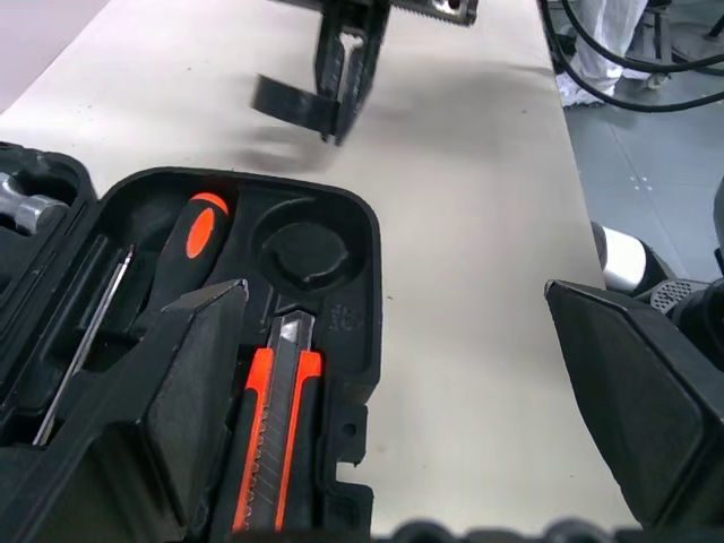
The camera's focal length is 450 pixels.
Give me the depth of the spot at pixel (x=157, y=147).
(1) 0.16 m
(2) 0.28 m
(2) 0.28 m
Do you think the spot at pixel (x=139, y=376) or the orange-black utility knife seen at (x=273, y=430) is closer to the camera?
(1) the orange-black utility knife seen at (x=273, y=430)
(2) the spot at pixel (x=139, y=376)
(2) the spot at pixel (x=139, y=376)
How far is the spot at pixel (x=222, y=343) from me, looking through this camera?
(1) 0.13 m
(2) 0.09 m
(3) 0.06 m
(2) 0.09 m
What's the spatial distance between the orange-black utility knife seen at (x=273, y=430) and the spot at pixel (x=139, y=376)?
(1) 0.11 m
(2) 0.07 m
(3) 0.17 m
(1) 0.11 m
